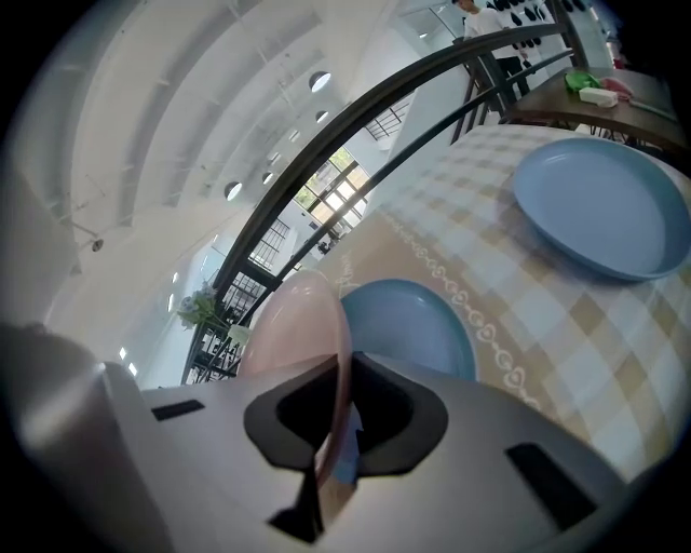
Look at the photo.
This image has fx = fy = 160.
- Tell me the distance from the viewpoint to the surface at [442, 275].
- Maybe 20.4cm.
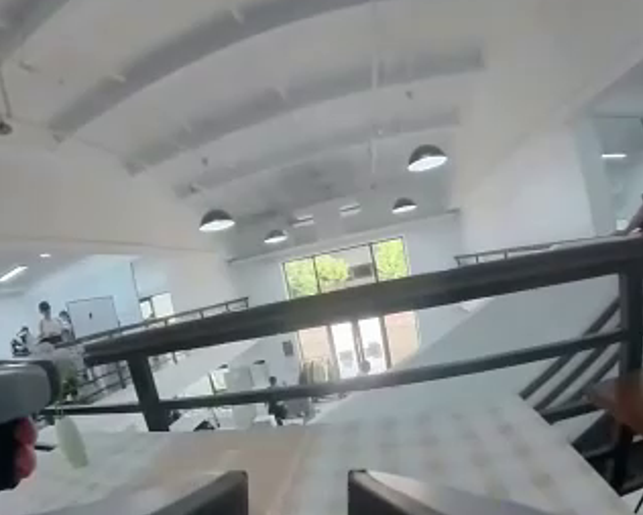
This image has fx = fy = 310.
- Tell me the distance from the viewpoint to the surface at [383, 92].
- Maybe 450.8cm.
